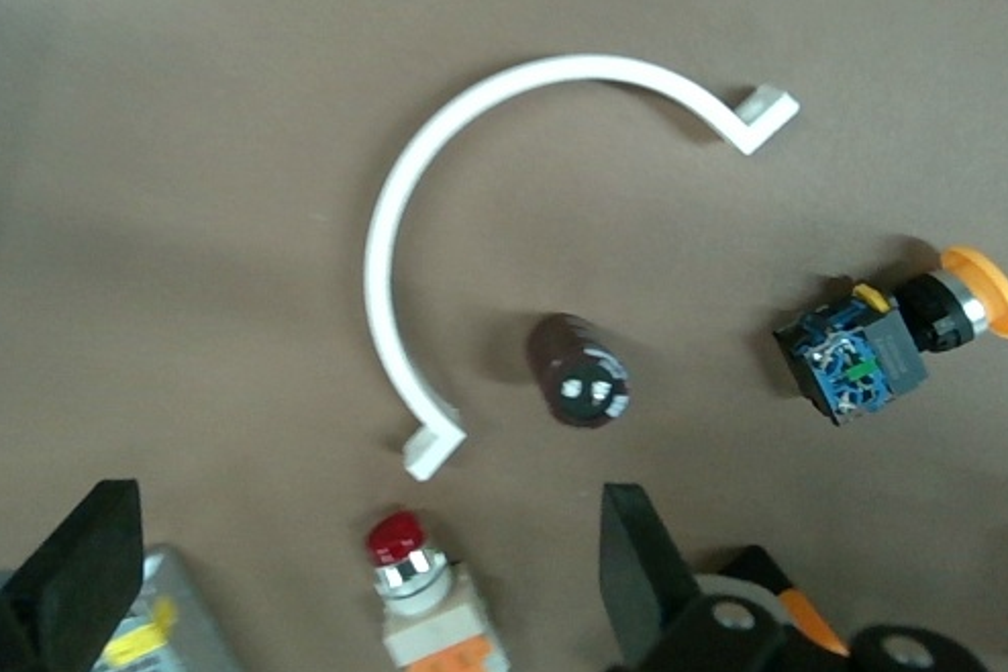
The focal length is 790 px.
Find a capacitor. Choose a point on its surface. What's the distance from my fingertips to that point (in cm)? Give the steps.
Where the fingertips would meet: pixel (371, 528), depth ≈ 16.4 cm
Capacitor: pixel (580, 374), depth ≈ 27.2 cm
Ahead = object depth − fingertip depth = 27.2 − 16.4 = 10.8 cm
Right of the fingertips ≈ 6.5 cm
Down from the fingertips ≈ -1.2 cm
Total distance = √(ahead² + right² + down²) = √(10.8² + 6.5² + (-1.2)²) = 12.7 cm
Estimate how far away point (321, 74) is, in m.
0.299
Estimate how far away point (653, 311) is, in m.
0.317
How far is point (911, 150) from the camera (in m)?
0.307
